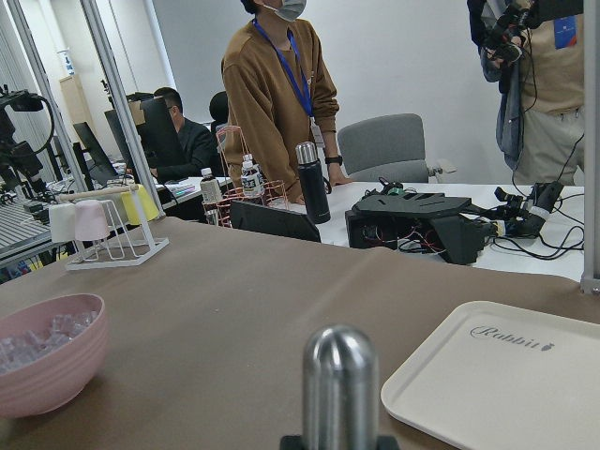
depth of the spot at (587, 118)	18.5 in
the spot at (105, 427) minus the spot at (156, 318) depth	-9.3 in
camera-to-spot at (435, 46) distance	96.2 in
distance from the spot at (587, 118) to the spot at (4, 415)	29.4 in
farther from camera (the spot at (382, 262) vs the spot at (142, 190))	the spot at (142, 190)
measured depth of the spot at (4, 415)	20.0 in
